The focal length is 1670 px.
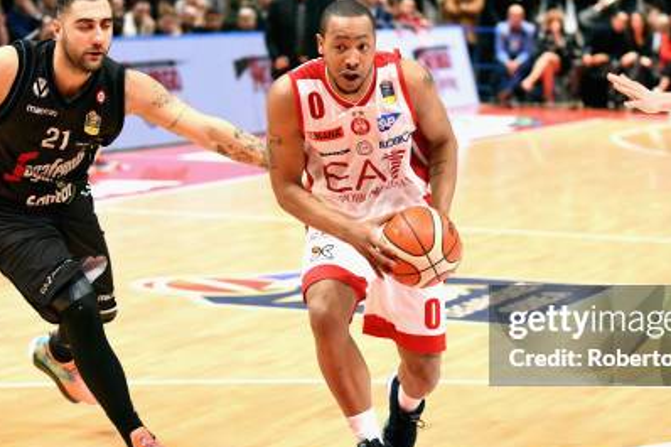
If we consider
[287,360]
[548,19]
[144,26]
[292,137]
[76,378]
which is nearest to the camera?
[292,137]

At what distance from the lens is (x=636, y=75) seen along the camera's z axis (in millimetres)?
23173

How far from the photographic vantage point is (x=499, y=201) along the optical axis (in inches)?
549

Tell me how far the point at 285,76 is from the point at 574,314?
2.41 meters

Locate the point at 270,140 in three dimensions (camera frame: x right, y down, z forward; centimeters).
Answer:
(-23, -30, 599)

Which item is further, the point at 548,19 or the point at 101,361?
the point at 548,19

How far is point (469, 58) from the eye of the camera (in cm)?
2388

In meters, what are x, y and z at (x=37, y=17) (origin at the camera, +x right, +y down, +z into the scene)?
(-3.27, -2.26, 18.47)

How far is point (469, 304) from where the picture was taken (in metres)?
9.70

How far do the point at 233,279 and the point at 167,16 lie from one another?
8508 millimetres

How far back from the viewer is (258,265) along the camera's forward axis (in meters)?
11.0

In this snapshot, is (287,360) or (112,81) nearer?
(112,81)

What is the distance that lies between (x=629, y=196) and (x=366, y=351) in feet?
20.4

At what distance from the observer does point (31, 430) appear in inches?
276

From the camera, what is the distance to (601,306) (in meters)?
9.23

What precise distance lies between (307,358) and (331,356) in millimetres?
2546

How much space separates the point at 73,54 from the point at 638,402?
2984 millimetres

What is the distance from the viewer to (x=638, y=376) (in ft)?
25.6

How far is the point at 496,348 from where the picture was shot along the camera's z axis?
8.32 metres

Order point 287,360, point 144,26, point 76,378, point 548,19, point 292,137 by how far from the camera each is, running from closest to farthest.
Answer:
point 292,137, point 76,378, point 287,360, point 144,26, point 548,19

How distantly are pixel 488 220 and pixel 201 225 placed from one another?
2.21m

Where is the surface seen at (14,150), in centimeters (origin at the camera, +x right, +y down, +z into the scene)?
(-122, -28, 638)
